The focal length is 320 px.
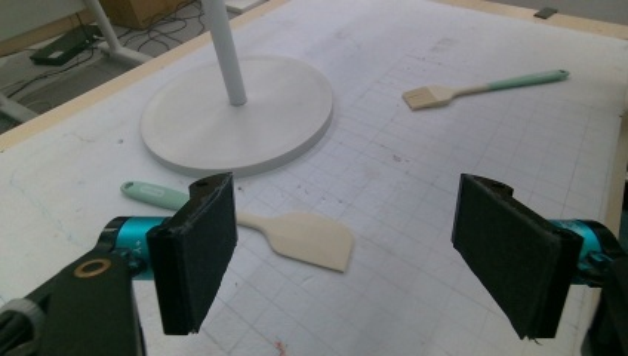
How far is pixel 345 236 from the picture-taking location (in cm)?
24.5

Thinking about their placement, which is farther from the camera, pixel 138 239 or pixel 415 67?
pixel 415 67

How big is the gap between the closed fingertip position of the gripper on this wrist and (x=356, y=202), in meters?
0.156

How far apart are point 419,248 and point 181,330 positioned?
7.80 inches

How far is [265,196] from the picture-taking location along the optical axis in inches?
10.87

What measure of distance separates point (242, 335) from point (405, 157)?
7.90 inches

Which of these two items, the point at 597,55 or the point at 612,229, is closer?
the point at 612,229

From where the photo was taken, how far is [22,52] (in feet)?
5.991

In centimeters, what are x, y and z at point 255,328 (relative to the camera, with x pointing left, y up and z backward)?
(3.7, -9.6, -20.4)

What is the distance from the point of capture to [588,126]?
31.7cm

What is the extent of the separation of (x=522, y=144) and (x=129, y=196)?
0.363 metres

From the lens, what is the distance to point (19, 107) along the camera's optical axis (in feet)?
4.485

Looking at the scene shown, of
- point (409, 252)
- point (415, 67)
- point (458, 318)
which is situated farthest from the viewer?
point (415, 67)

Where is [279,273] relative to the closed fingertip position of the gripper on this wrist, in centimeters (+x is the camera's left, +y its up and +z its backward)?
(3.4, -6.1, -11.5)

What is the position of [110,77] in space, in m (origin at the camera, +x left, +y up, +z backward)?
(1.022, 0.499, -1.600)

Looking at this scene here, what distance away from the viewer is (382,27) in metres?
0.484

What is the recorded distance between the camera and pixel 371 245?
0.240 metres

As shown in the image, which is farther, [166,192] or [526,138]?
[526,138]

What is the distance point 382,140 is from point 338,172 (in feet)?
0.204

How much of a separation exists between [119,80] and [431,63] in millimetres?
412

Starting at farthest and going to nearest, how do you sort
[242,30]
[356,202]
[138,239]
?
1. [242,30]
2. [356,202]
3. [138,239]

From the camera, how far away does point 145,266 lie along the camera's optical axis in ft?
0.245

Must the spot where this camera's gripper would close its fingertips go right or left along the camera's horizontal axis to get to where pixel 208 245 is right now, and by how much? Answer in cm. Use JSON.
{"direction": "left", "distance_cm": 3.6}

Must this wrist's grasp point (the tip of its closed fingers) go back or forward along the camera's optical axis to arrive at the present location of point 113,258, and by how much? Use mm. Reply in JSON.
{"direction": "back", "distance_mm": 47}

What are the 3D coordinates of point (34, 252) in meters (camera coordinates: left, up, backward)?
(0.218, -0.059, -0.249)

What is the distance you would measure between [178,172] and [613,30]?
60.4cm

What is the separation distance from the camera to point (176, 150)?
0.304m
